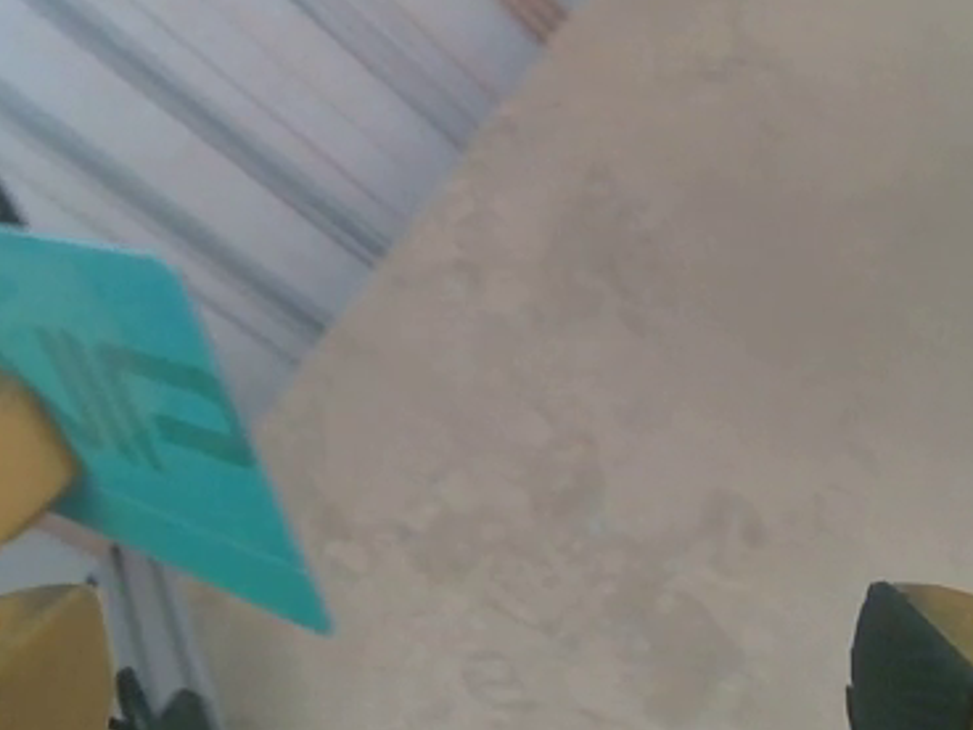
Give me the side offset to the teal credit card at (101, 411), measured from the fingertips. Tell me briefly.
1.9 inches left.
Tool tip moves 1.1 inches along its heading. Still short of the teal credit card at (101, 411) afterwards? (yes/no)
Yes
